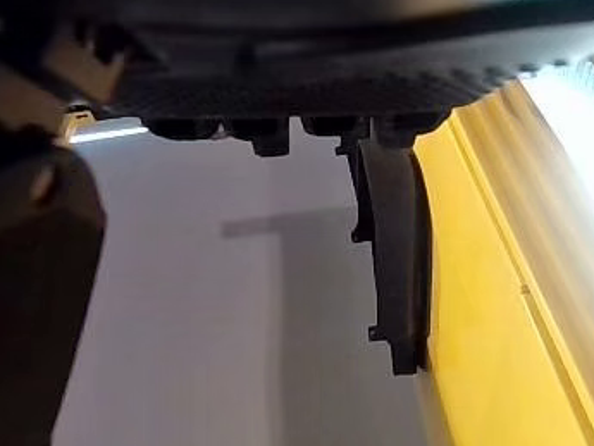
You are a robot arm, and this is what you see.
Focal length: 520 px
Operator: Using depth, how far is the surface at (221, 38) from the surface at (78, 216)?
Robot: approximately 0.028 m
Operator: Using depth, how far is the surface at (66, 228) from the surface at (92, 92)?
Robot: approximately 0.017 m
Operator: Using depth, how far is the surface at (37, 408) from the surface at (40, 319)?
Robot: approximately 0.014 m
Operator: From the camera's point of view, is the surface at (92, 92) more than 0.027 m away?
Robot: yep
